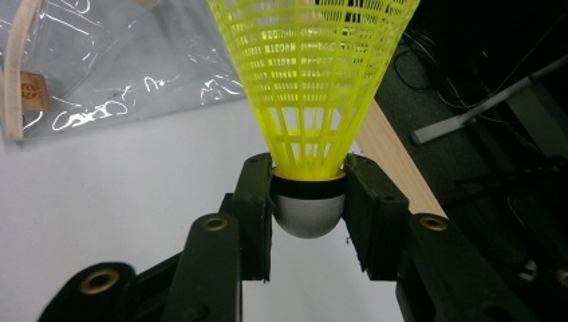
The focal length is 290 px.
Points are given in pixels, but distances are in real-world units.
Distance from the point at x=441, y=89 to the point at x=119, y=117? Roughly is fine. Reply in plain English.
Around 174 centimeters, point to point.
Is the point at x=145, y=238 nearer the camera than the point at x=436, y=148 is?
Yes
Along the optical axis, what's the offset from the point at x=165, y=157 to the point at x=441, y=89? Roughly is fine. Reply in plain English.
Close to 134 centimeters.
